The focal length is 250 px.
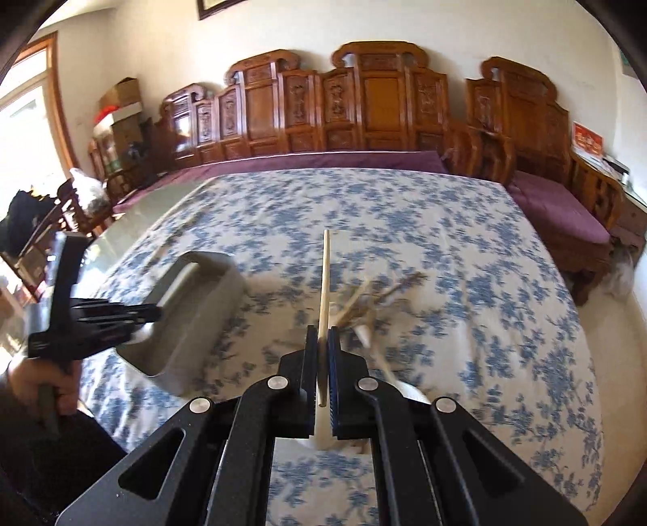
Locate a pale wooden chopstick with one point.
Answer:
(324,279)

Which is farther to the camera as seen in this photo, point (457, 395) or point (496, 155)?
point (496, 155)

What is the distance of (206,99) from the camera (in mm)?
1252

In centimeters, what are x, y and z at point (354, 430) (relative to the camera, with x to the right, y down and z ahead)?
(1.0, 4.9, 6.6)

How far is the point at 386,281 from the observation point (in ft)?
1.13

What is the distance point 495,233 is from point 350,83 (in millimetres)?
1130

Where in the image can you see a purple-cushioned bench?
[566, 211]

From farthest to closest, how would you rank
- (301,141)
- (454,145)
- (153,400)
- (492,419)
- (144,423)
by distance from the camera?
(301,141), (454,145), (153,400), (144,423), (492,419)

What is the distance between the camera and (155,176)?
1529mm

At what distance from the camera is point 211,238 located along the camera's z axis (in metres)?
0.49

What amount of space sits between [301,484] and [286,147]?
147.9 centimetres

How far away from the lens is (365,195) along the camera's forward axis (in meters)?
0.54

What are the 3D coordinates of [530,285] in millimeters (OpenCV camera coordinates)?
(331, 20, 294)

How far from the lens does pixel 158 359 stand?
27.8cm

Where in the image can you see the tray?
[190,312]

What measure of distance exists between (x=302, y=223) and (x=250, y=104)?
1250 millimetres

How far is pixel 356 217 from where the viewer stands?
47.6 centimetres

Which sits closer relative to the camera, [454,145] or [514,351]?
[514,351]

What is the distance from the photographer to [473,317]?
0.28 metres

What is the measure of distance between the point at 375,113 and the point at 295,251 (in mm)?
1076
